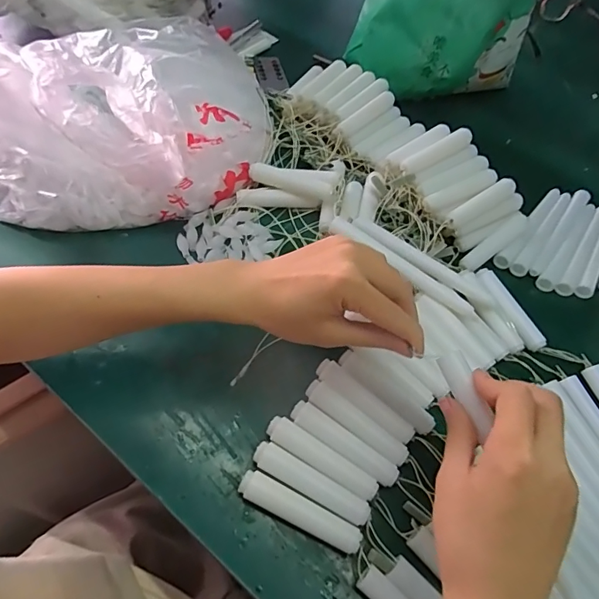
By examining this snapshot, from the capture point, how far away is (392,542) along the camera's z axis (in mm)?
308

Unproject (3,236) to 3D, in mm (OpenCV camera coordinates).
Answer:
(-290, -62, 441)

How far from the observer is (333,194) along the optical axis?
1.499 feet

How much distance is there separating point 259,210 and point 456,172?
208 mm

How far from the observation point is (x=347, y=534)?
30.2cm

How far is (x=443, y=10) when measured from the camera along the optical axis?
50.9 cm

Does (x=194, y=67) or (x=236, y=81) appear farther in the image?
(x=236, y=81)

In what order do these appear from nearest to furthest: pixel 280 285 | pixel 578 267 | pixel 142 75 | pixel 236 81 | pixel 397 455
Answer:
pixel 280 285 → pixel 397 455 → pixel 142 75 → pixel 578 267 → pixel 236 81

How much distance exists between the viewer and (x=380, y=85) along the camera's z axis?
0.542m

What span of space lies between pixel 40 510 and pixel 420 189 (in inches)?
24.84

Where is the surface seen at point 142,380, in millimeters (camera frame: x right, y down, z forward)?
(-128, 66, 367)

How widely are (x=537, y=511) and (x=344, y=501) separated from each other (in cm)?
13.9

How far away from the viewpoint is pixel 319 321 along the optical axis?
285 millimetres

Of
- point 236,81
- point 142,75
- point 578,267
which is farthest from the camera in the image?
point 236,81

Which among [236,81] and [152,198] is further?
[236,81]

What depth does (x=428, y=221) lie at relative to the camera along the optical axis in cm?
45.3

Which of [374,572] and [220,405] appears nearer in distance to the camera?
[374,572]

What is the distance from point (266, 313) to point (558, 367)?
0.273 m

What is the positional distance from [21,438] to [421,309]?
587 millimetres

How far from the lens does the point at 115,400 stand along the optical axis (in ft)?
1.159

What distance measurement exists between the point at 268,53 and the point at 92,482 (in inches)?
26.25

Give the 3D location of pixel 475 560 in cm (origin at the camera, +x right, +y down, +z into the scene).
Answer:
(8.2, 12.2, 21.0)

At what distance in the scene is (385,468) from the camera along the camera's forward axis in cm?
32.9
